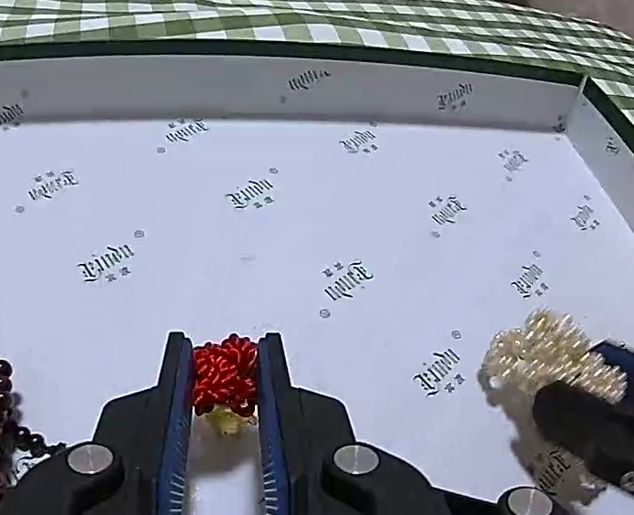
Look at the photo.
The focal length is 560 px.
The open box @ <244, 209> and the spot at <45, 501> differ in depth, and the closer of them is the spot at <45, 501>.
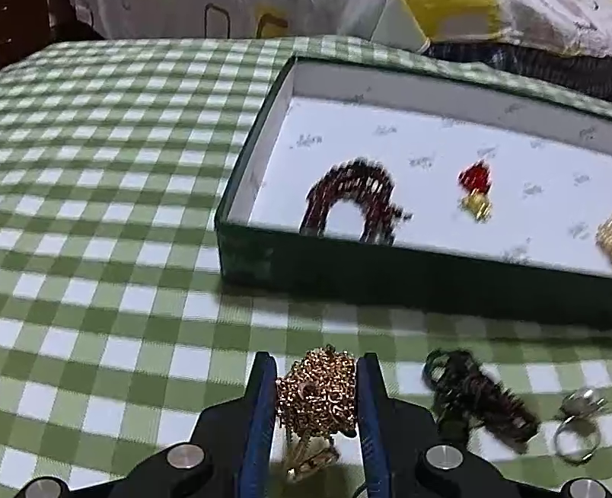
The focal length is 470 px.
The green box @ <470, 285> and the gold filigree brooch @ <313, 405> differ in depth, and the closer of them is the gold filigree brooch.
